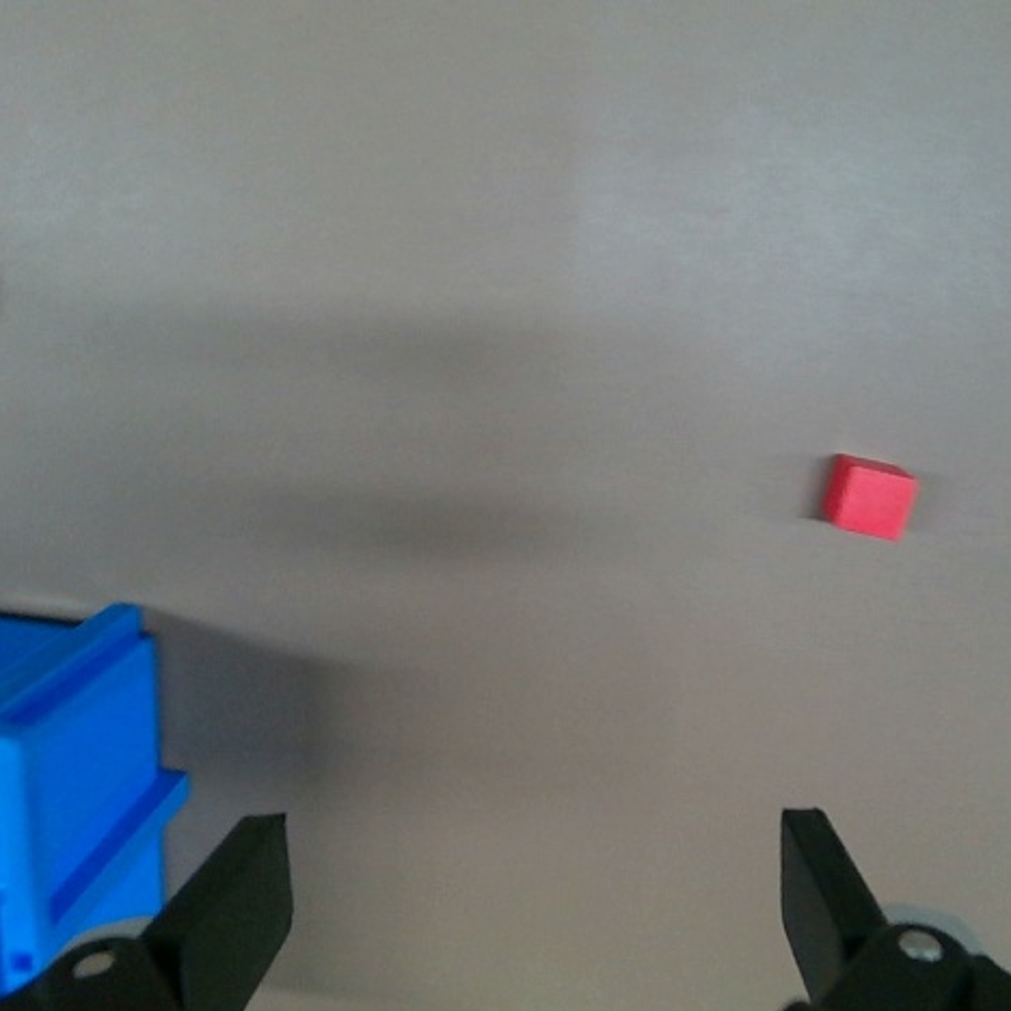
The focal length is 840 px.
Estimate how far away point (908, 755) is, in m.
0.515
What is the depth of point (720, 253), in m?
0.438
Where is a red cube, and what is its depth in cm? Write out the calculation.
Position in the image: (869, 497)
Edges: (828, 487), (912, 508)
Apparent span = √((912 - 828)² + (508 - 487)²) = 87 px
Actual span ≈ 4.5 cm
Depth = focal length · actual span / apparent span = 840 · 4.5 / 87 = 43.4 cm
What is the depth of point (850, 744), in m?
0.515
